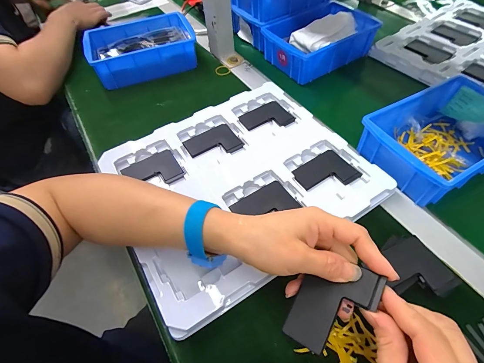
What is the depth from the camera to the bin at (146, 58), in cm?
55.7
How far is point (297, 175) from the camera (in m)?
0.369
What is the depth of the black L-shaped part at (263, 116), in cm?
45.4
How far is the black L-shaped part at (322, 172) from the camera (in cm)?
38.0
